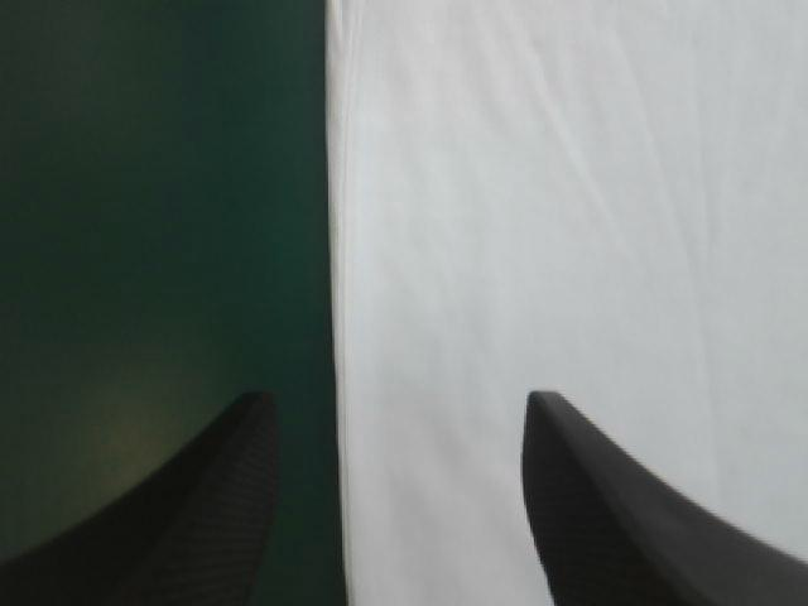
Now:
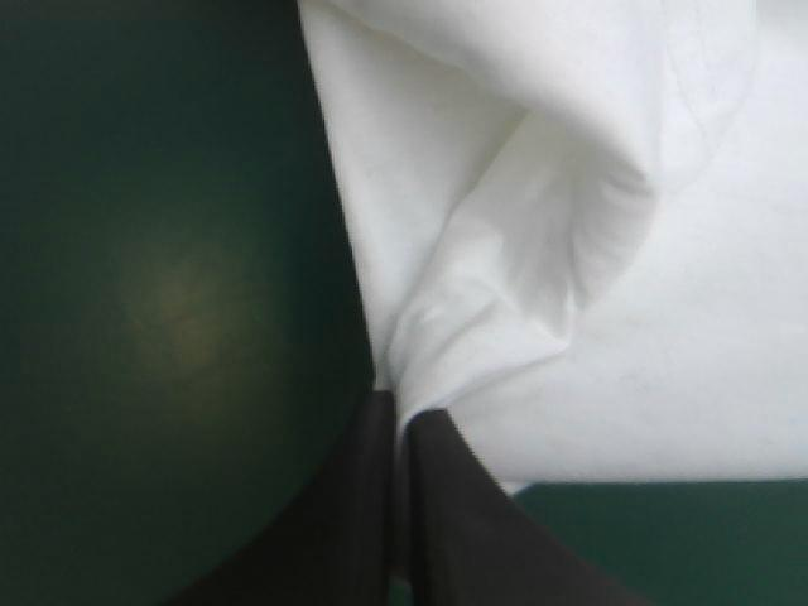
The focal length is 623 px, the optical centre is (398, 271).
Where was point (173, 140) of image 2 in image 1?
[143, 133]
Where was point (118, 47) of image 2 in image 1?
[114, 69]
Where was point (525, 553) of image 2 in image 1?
on the gripper
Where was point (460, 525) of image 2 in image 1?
on the gripper
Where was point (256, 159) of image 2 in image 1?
[201, 149]
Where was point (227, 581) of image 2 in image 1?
on the gripper
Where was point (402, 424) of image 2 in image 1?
on the gripper
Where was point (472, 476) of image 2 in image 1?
on the gripper
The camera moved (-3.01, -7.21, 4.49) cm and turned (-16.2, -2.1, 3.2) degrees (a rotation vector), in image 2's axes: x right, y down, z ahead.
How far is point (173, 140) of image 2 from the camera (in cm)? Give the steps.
Match in image 1: (143, 133)
Lens distortion: small
With the camera's turn undone = (143, 133) rotated by (16.2, 2.1, -3.2) degrees = (130, -50)
Parallax in y = -50 − 140 = -190 px
Pixels from centre = -50 − 271 = -321 px
Depth = (focal length × move down − pixels from centre × move ahead) ÷ parallax = (623 × (-7.21) − (-321) × 4.49) ÷ (-190) = (-4491.83 − (-1441.29)) ÷ (-190) = -3050.54 ÷ (-190) = 16.1 cm
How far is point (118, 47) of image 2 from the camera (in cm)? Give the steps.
Match in image 1: (114, 69)
Lens distortion: small
With the camera's turn undone = (114, 69) rotated by (16.2, 2.1, -3.2) degrees = (86, -127)
Parallax in y = -127 − 47 = -174 px
Pixels from centre = -127 − 271 = -398 px
Depth = (focal length × move down − pixels from centre × move ahead) ÷ parallax = (623 × (-7.21) − (-398) × 4.49) ÷ (-174) = (-4491.83 − (-1787.02)) ÷ (-174) = -2704.81 ÷ (-174) = 15.5 cm
